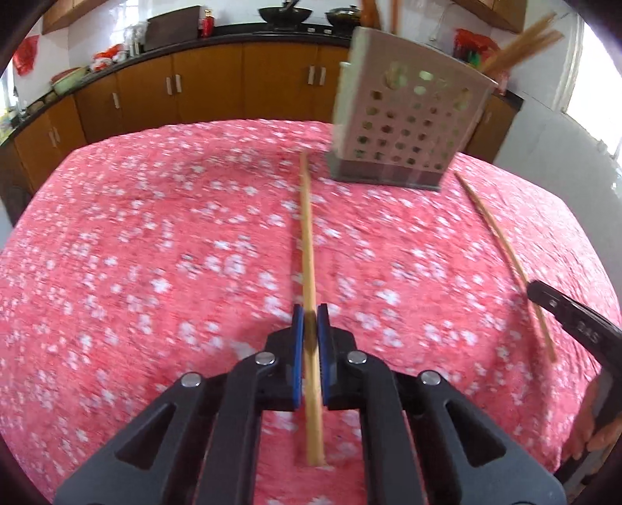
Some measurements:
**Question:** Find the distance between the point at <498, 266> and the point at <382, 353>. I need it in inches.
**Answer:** They're about 6.1 inches apart.

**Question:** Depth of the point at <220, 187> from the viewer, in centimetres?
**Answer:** Around 19.5 centimetres.

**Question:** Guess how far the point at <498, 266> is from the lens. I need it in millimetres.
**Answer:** Its depth is about 176 millimetres.

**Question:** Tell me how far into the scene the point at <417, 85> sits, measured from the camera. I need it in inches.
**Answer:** Roughly 5.5 inches from the viewpoint.

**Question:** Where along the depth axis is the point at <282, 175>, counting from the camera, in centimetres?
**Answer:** The camera is 21.4 centimetres from the point at <282, 175>.

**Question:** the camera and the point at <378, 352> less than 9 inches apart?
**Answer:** Yes

